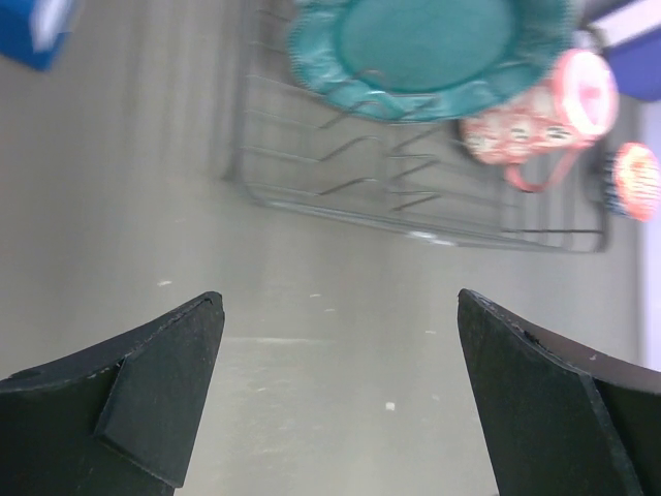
- Where's the teal scalloped plate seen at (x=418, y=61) relative to the claw, left or right? Answer in a sentence.
- Relative to the gripper, the teal scalloped plate is on the right.
- The distance from the gripper fingertips to the dish rack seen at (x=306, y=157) is what? [inches] Answer in a sentence.
- From the fingertips, the distance to the dish rack comes to 9.8 inches.
